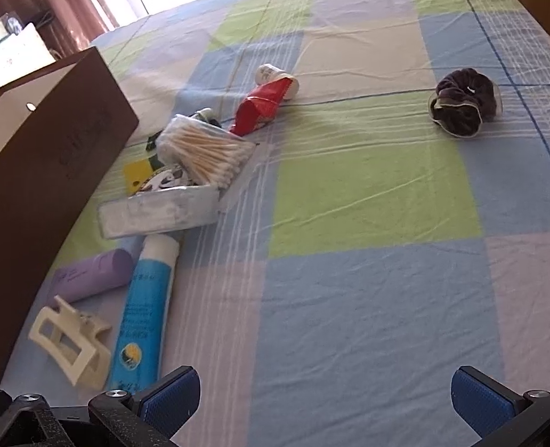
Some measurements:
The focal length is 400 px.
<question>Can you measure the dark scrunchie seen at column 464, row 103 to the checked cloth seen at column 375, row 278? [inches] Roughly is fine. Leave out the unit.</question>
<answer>6</answer>
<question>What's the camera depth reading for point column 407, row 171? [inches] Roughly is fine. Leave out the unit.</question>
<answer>12</answer>
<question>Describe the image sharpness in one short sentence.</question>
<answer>The image is somewhat soft, with little fine detail.</answer>
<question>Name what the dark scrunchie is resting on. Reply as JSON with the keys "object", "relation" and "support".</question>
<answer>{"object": "dark scrunchie", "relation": "on", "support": "checked cloth"}</answer>
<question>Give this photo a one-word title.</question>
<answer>Clutter</answer>
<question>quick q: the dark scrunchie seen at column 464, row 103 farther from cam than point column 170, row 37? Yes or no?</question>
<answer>No.</answer>
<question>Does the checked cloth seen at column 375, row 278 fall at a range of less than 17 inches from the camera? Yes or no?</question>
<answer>Yes.</answer>
